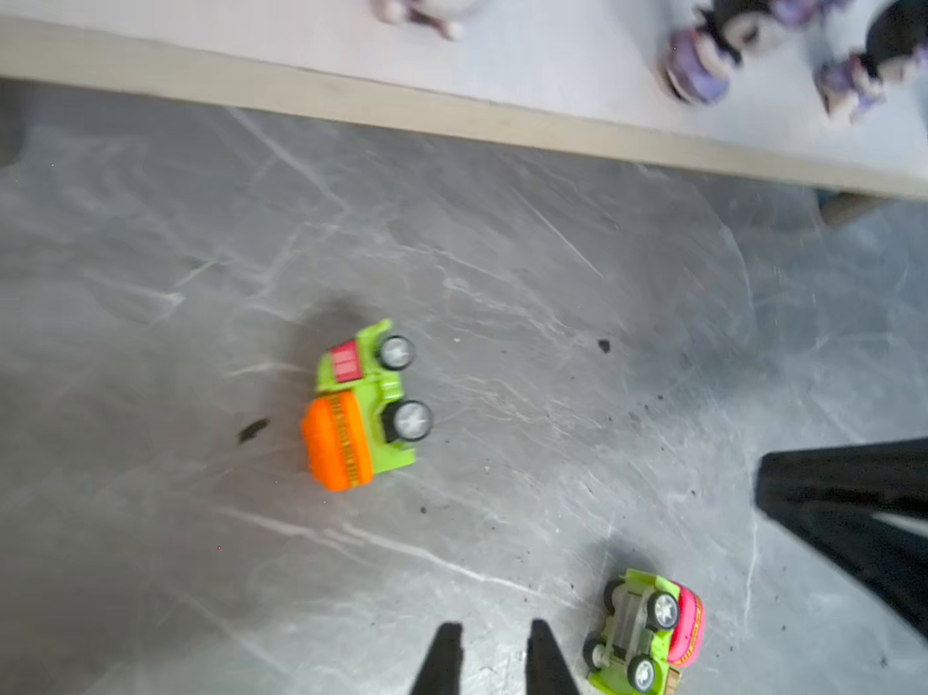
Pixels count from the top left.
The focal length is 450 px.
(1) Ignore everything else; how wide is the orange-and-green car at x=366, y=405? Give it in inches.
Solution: 1.3 inches
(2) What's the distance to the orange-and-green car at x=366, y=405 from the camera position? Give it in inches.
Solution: 5.8 inches
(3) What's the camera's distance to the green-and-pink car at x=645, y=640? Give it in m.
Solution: 0.172 metres
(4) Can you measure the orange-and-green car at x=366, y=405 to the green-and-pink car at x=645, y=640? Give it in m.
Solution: 0.134 metres
